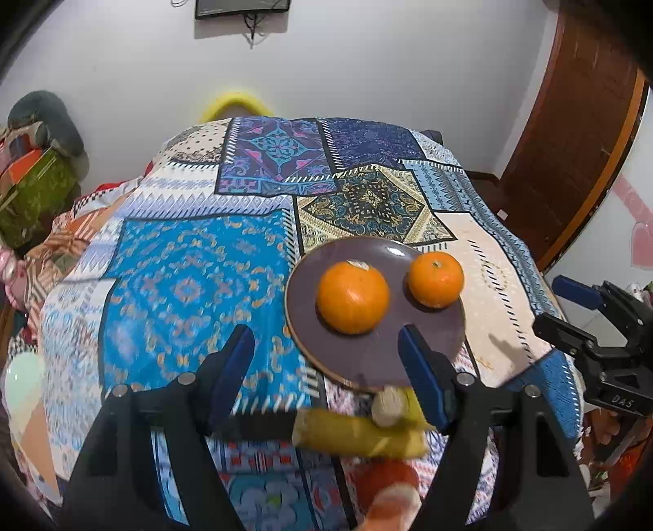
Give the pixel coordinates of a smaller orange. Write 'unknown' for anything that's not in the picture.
(436, 279)
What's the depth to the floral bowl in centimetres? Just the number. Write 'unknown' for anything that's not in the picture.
unknown
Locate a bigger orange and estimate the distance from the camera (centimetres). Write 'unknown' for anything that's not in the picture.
(352, 297), 21.3 centimeters
